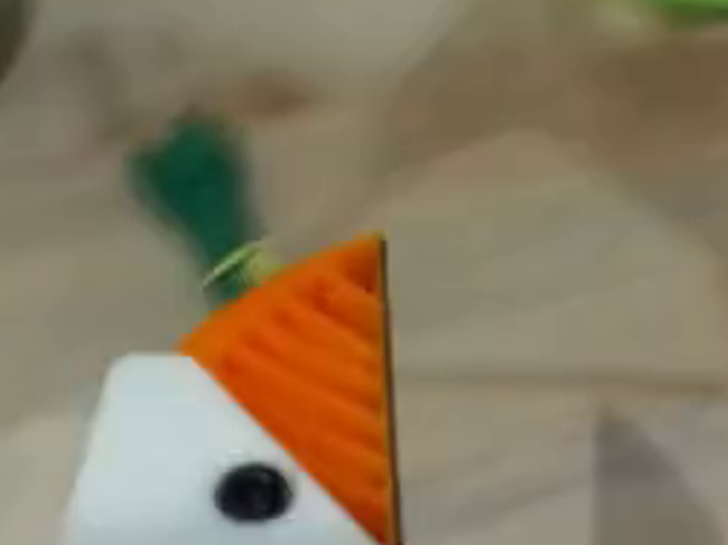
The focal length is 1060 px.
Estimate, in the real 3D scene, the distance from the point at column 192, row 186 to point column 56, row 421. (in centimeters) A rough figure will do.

9 centimetres

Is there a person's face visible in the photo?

No, there isn't.

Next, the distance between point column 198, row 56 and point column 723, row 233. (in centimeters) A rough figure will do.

20 centimetres

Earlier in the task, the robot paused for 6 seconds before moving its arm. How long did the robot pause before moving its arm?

6 seconds

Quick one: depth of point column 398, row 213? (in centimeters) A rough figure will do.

37 centimetres

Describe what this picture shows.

A white and orange gripper finger is seen close up over a creased beige surface, with a blurry dark green object partly hidden behind it.

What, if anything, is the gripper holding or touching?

It isn't clear, as a dark green object is partly hidden behind the finger and contact can't be confirmed.

